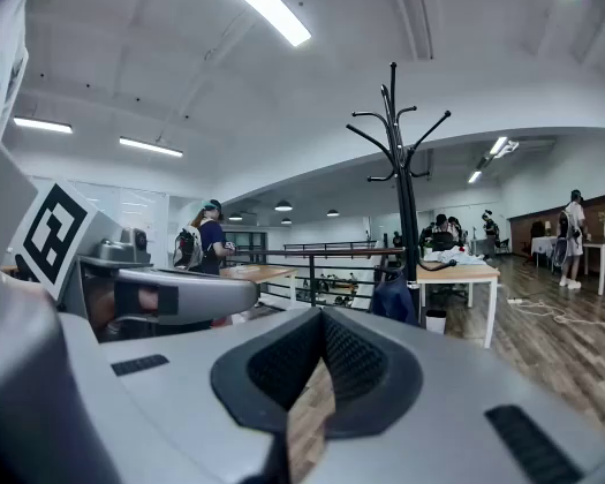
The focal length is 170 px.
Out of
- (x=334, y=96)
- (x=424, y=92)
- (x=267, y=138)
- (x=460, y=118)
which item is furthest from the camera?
(x=267, y=138)

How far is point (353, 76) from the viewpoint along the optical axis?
176.9 centimetres

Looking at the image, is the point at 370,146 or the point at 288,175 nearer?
the point at 370,146

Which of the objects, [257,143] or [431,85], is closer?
[431,85]

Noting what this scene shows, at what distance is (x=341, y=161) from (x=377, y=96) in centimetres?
104.3

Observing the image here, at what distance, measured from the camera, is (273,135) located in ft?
9.122

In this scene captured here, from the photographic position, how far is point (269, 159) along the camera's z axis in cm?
290.9

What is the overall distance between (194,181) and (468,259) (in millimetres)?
5574

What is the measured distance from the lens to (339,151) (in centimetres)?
208.1

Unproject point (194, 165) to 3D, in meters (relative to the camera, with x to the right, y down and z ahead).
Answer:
(-2.799, -1.877, 3.828)

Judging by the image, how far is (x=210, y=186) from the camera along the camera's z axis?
4.236 m

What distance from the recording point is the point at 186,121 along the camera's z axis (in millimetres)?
2752

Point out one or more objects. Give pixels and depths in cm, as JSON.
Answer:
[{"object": "stand", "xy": [400, 164], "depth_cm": 47.2}]

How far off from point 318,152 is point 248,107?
175.9cm

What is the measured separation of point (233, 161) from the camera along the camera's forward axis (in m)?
3.573

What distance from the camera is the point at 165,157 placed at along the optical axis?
10.856 ft

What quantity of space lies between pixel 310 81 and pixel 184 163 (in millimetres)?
3493

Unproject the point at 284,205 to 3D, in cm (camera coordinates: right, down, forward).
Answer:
(-55.7, -107.3, 506.9)
